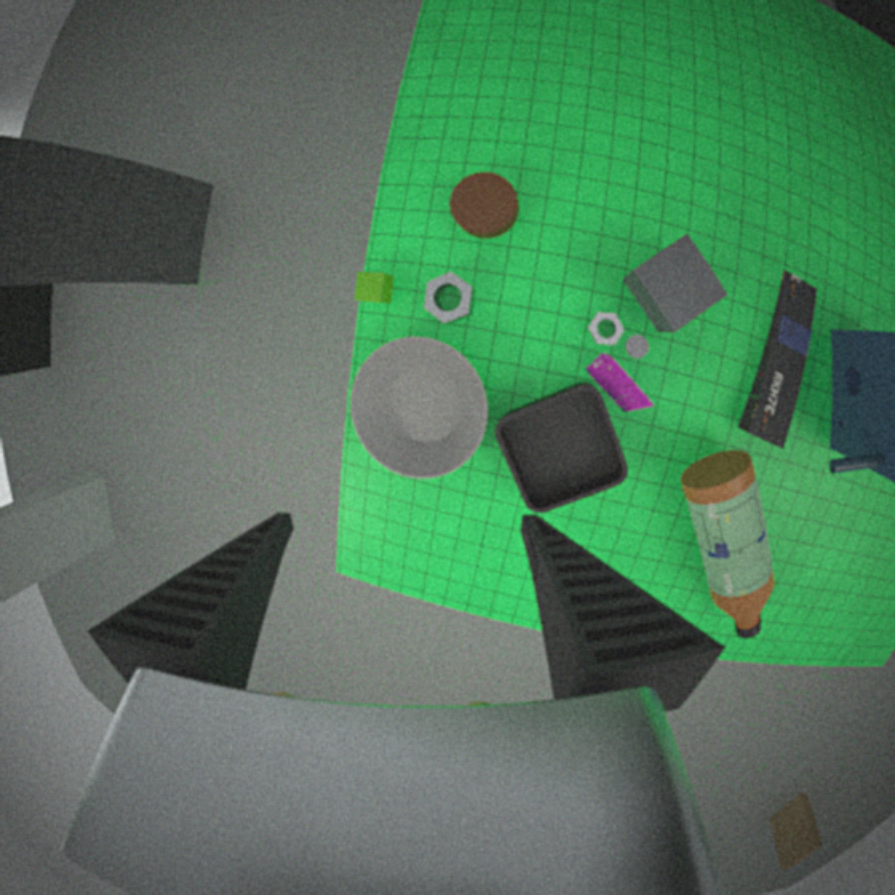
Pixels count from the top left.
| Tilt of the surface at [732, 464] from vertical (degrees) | 0 |
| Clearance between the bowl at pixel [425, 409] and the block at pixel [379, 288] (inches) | 1.5 |
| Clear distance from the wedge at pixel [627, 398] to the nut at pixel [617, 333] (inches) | 0.3 |
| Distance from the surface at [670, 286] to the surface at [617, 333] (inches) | 2.5 |
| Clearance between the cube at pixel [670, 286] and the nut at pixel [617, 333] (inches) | 1.0 |
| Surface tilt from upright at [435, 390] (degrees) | 90 |
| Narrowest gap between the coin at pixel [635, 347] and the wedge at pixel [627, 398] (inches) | 0.7 |
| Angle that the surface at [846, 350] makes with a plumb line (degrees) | 0 |
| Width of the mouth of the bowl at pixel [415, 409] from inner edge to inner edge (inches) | 4.7 |
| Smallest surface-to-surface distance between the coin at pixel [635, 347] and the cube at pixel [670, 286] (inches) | 0.5 |
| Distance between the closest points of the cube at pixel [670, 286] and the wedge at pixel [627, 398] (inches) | 1.9 |
